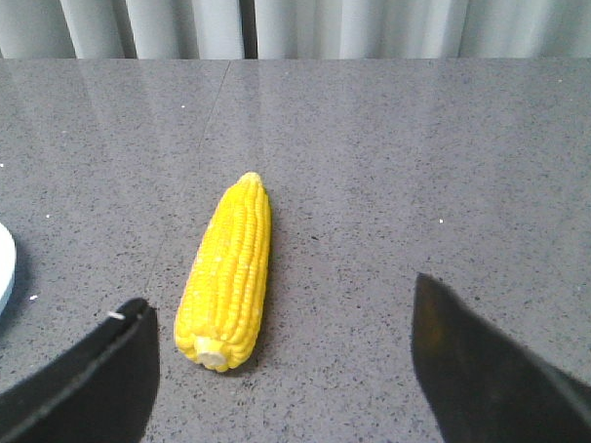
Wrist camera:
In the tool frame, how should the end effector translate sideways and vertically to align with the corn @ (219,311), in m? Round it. 0.04 meters to the left, 0.09 meters down.
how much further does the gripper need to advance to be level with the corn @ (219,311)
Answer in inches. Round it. 5 inches.
